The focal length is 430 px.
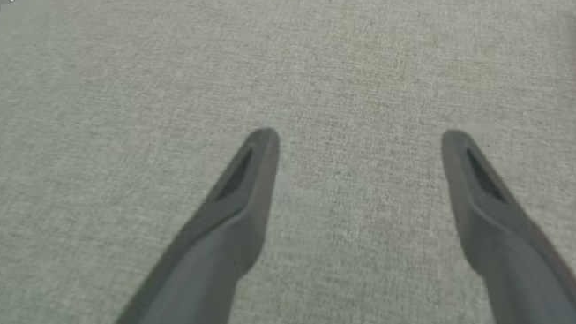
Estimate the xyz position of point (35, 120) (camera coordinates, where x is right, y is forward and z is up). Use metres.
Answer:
(-0.109, 0.211, 0.019)

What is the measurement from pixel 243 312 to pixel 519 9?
0.205 m

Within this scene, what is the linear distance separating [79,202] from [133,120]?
1.60 inches

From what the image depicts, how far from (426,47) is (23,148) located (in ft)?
0.600

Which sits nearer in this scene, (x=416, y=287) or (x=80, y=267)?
(x=416, y=287)

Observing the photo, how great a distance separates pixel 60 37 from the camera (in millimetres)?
253

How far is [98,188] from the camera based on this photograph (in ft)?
0.595

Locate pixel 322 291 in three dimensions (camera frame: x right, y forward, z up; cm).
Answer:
(1.2, 14.4, -4.1)

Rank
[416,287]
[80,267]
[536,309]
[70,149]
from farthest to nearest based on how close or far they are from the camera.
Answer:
[70,149] → [80,267] → [416,287] → [536,309]

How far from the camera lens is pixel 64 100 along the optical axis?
0.709ft

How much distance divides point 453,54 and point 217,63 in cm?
11.5

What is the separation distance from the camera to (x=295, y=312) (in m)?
0.142

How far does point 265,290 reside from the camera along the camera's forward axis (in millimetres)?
148

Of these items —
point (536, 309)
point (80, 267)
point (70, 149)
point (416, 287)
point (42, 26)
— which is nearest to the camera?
point (536, 309)

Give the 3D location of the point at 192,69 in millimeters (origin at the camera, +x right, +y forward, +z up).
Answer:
(-45, 216, 45)

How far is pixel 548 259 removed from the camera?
0.065m

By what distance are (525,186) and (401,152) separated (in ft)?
0.159

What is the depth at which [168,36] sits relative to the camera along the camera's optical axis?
0.773ft

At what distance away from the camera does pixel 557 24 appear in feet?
0.672

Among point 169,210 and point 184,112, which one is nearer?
point 169,210

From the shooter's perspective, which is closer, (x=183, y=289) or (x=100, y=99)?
(x=183, y=289)

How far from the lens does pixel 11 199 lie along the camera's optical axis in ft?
0.608

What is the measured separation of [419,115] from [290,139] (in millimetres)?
55
